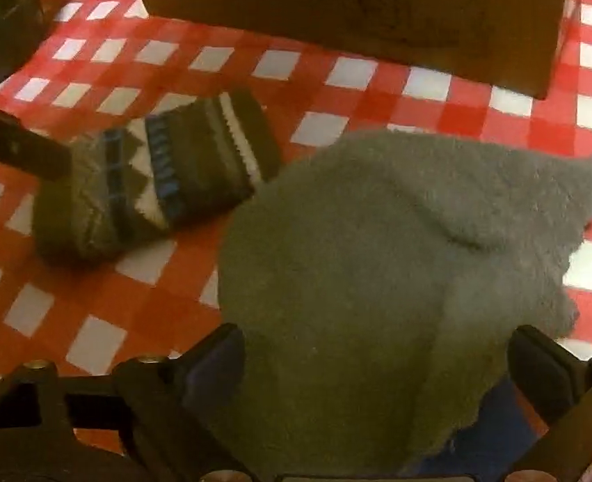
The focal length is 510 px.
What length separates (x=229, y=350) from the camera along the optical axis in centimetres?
12.4

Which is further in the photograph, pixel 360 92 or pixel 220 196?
pixel 360 92

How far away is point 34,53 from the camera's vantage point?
43.5 cm

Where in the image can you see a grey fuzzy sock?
(400, 228)

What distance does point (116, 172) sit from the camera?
0.932ft

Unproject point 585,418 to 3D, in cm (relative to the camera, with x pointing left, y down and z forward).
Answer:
(-4.3, 2.8, 6.8)

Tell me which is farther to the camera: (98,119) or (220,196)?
(98,119)

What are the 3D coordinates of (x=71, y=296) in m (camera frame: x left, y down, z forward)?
(0.123, 0.031, 0.265)

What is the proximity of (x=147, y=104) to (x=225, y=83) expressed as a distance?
5.9 cm

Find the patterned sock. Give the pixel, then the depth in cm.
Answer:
[156, 180], 27.6 cm

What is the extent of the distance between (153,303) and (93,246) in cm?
4.5

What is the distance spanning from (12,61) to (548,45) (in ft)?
1.463

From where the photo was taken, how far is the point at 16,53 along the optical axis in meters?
0.416

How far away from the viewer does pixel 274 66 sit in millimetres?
345

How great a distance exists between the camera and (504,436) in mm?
158

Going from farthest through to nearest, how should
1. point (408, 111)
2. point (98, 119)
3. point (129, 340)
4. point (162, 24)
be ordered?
point (162, 24)
point (98, 119)
point (408, 111)
point (129, 340)

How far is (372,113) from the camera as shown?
0.986 feet

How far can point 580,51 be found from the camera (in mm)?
294

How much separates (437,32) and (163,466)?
280 mm
